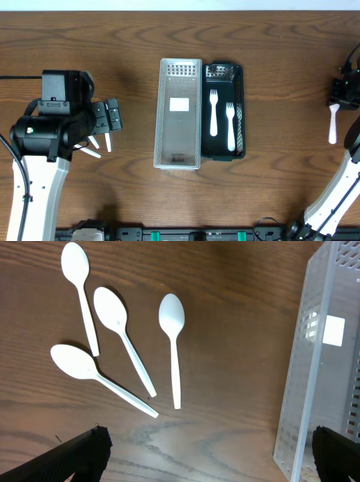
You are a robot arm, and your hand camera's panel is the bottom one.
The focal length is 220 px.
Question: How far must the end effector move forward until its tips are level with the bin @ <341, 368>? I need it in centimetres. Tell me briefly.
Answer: Looks like 23.2 cm.

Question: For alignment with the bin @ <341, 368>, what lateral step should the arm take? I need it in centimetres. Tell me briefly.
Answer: Maybe 21.0 cm right.

